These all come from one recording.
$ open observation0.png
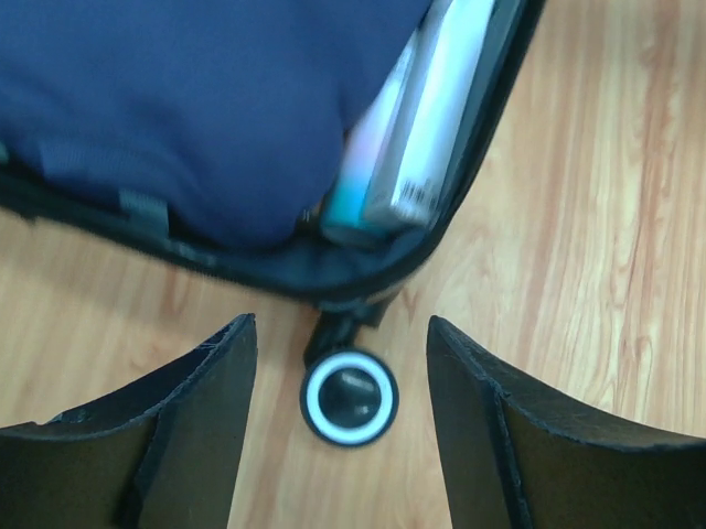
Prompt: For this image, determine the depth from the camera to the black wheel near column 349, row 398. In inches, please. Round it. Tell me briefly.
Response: I'd estimate 11in.

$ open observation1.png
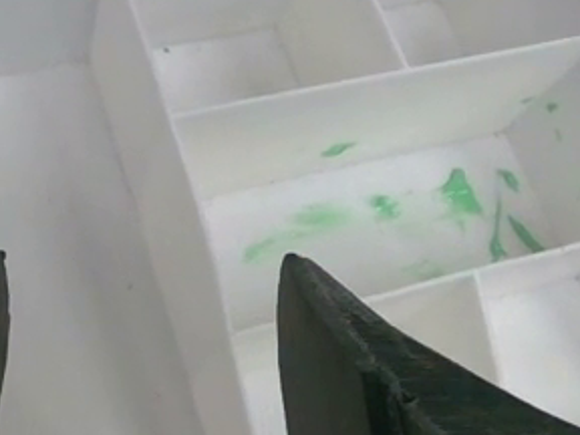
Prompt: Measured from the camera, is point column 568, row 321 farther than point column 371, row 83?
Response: yes

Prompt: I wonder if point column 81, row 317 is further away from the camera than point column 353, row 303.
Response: yes

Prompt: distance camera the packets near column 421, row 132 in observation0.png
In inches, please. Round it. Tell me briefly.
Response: Its depth is about 8in.

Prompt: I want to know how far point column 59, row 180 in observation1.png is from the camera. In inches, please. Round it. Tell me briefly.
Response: 9in from the camera.

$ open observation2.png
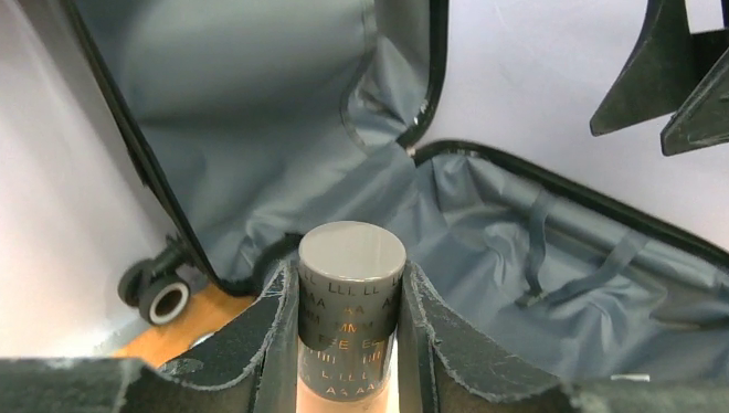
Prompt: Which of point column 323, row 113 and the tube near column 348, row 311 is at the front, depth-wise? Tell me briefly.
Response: It's the tube near column 348, row 311.

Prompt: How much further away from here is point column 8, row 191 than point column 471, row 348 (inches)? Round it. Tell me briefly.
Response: Point column 8, row 191 sits 11in further back.

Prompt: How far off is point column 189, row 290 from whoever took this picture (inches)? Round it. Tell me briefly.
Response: 19in, roughly.

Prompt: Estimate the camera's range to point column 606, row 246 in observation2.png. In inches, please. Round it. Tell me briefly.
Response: I'd estimate 23in.

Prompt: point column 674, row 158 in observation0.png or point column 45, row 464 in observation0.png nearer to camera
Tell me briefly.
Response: Point column 45, row 464 in observation0.png is closer.

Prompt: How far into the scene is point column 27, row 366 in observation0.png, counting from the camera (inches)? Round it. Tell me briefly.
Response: It's roughly 13in from the lens.

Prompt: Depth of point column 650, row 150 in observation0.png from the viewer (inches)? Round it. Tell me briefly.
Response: Estimated at 13in.

